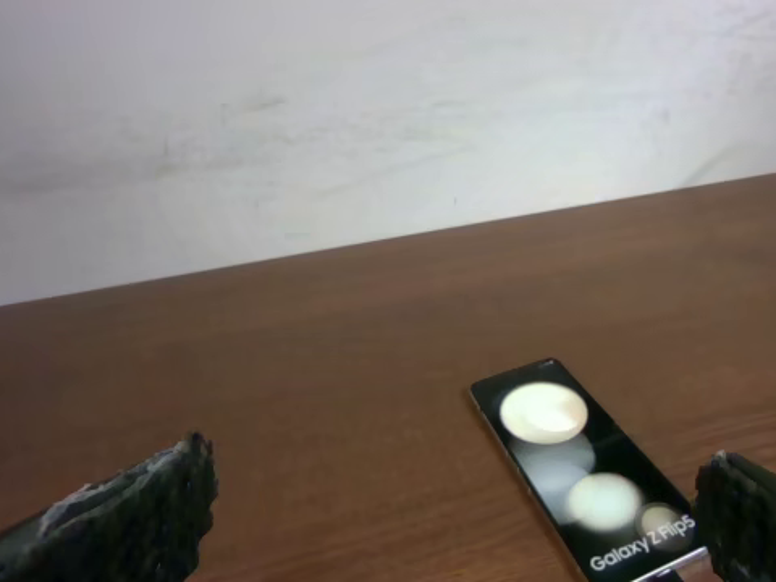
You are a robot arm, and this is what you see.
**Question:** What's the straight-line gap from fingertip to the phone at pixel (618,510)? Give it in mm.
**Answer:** 215

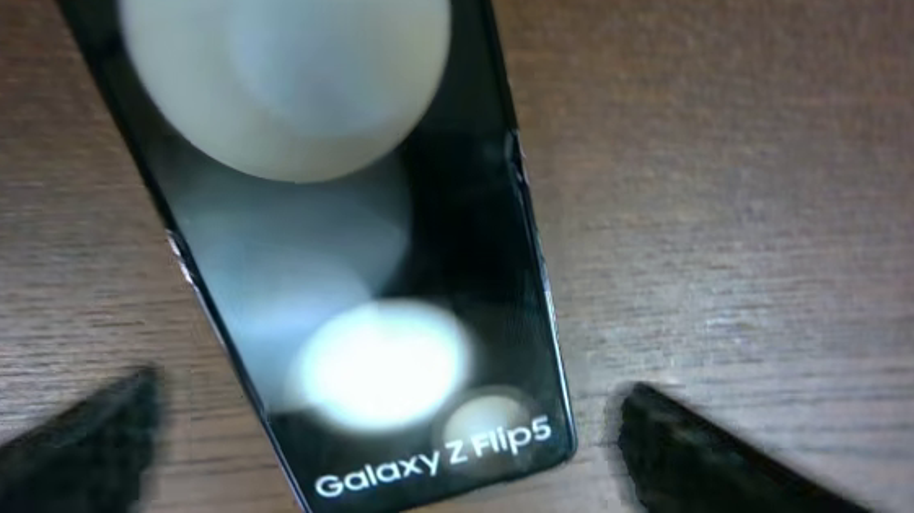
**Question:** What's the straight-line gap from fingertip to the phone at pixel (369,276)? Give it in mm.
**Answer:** 28

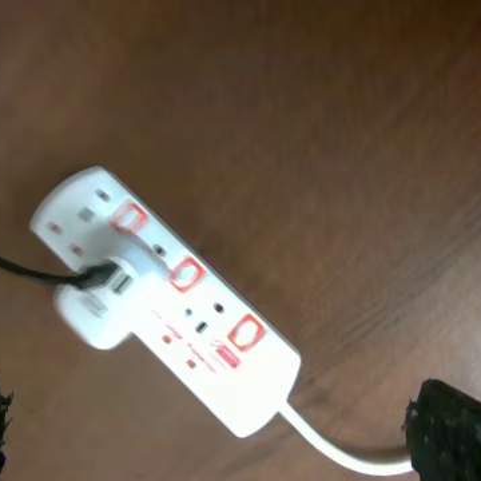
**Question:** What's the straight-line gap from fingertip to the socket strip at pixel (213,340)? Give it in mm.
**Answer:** 187

